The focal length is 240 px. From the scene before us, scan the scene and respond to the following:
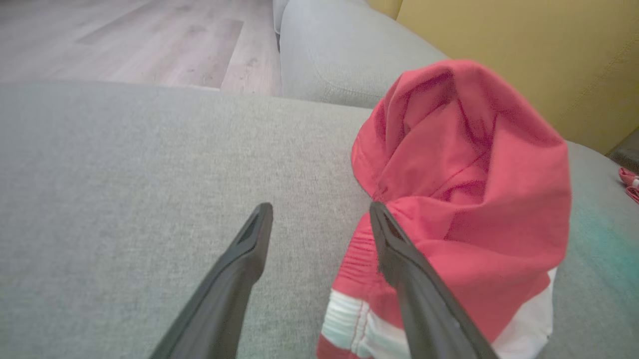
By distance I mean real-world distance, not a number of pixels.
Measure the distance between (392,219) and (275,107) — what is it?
23.4cm

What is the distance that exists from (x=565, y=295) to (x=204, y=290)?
0.792 ft

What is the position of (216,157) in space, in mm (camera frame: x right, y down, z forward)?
(-84, -27, 198)

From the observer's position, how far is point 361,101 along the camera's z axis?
0.487 metres

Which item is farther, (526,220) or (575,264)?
(575,264)

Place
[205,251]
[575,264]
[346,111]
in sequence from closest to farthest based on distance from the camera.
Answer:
[205,251] < [575,264] < [346,111]

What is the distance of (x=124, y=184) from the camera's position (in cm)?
16.3

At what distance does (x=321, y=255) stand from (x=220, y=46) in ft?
5.300

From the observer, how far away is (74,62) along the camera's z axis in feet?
3.105

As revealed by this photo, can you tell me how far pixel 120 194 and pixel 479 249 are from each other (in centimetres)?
21.1

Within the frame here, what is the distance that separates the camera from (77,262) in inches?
4.85

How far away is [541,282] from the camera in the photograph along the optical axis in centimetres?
13.4

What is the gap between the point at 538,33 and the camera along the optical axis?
60.8 cm

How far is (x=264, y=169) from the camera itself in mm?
197

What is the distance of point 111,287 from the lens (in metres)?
0.119

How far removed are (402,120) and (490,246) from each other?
0.305ft

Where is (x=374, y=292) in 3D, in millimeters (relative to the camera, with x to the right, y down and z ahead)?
(22, 41, 97)

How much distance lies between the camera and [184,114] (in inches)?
9.37

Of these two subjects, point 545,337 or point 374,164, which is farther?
point 374,164

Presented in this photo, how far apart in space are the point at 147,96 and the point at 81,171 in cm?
12.4

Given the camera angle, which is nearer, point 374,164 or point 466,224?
point 466,224

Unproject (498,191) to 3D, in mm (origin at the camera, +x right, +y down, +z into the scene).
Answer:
(79, 0, 105)

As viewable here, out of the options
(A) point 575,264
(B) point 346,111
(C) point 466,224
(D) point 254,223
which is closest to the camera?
(D) point 254,223
